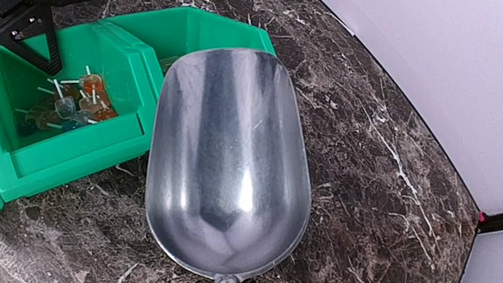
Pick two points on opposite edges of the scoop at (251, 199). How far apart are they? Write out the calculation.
Actual span ≈ 5.8 cm
Opposite edges: (145, 199), (310, 199)
Span in pixels = 310 − 145 = 165 px
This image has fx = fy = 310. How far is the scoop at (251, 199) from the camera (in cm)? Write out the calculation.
Distance = focal length × actual span / span in pixels = 310 × 5.8 / 165 = 10.9 cm
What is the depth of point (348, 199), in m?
0.404
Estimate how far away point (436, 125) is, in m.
0.516
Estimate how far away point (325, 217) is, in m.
0.383
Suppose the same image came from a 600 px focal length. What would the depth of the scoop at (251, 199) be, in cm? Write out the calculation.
Distance = focal length × actual span / span in pixels = 600 × 5.8 / 165 = 21.1 cm
